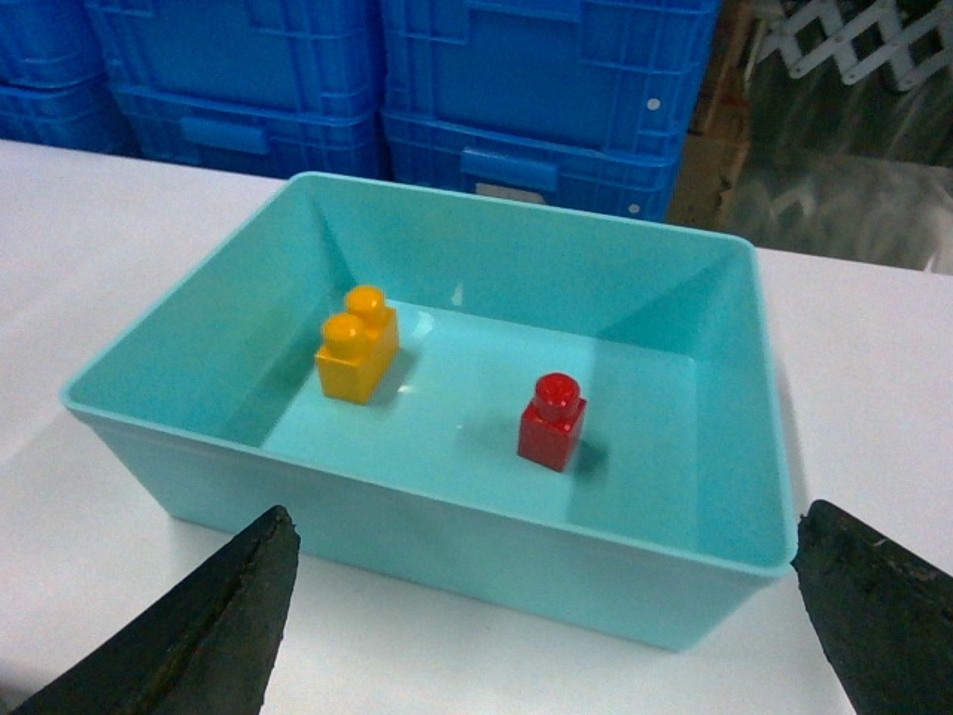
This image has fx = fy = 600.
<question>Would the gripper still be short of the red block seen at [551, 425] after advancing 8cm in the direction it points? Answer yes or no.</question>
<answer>yes</answer>
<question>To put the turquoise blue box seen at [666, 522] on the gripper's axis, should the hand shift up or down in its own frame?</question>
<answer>down</answer>
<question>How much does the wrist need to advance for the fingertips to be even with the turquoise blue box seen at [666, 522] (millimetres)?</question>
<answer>176</answer>
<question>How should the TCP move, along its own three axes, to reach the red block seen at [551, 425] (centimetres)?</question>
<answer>2.6 to the right, 12.7 down, 20.4 forward</answer>
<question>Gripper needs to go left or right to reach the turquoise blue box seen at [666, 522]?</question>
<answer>right</answer>
